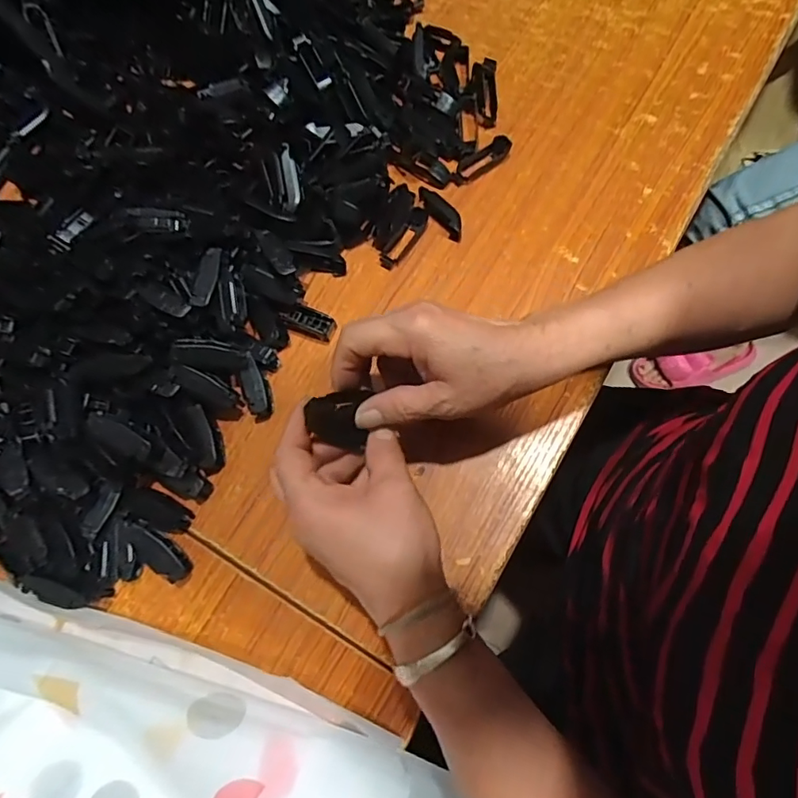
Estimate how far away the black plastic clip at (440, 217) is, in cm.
42.1
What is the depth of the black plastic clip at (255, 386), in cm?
38.3
